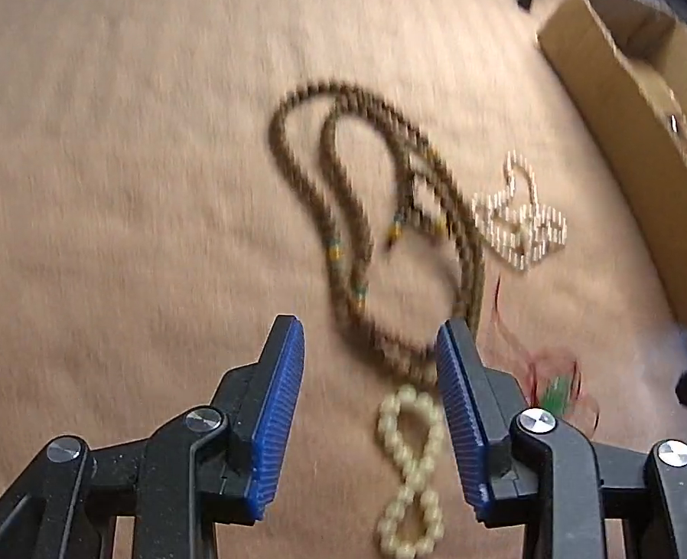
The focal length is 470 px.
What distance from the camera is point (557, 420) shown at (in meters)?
0.077

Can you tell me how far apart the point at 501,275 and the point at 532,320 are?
0.093ft

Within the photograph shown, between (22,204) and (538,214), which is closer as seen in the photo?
(22,204)

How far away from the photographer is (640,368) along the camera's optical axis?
233mm

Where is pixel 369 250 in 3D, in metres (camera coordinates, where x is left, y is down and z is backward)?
(-0.011, -0.013, -0.210)

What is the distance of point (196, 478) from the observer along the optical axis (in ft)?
0.222

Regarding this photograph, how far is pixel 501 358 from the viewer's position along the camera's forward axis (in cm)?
21.3

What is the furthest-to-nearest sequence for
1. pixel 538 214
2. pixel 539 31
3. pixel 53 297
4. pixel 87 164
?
pixel 539 31, pixel 538 214, pixel 87 164, pixel 53 297

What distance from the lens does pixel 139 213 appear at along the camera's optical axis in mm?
190

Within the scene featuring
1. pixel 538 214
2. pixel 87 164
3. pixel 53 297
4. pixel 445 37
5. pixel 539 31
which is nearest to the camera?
pixel 53 297

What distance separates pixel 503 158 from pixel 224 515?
0.245 metres

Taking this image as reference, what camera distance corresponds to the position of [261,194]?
0.683 ft

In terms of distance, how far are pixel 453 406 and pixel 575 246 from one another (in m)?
0.193

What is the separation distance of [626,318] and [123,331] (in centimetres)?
26.2

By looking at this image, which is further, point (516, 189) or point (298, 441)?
point (516, 189)

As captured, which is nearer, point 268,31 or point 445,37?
point 268,31

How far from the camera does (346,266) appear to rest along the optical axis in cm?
20.6

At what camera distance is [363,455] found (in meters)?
0.182

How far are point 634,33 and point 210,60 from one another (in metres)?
0.369

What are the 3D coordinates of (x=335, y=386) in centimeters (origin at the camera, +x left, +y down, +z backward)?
(0.3, 4.4, -18.9)

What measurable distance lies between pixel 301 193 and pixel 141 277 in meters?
0.082

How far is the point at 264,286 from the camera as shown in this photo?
0.195m

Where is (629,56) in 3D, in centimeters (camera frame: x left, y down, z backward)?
(-27.1, -20.2, -34.8)
